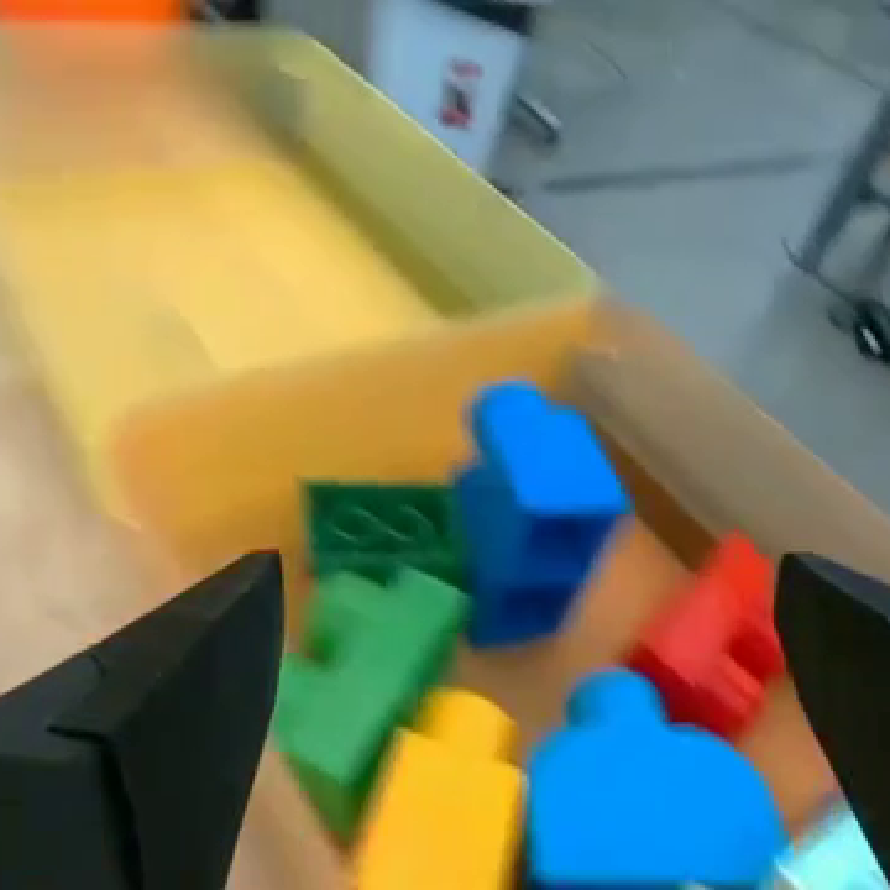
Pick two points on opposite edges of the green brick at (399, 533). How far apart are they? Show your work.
Real size ≈ 4.6 cm
Edges: (309, 531), (457, 535)
Apparent size = √((457 - 309)² + (535 - 531)²) = 148 px
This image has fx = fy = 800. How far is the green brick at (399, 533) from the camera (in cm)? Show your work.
Depth = focal length × real size / apparent size = 800 × 4.6 / 148 = 24.9 cm
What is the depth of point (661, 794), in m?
0.194
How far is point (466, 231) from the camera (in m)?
0.347
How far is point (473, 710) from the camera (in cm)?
20.6
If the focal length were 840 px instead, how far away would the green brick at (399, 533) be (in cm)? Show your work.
Depth = focal length × real size / apparent size = 840 × 4.6 / 148 = 26.1 cm
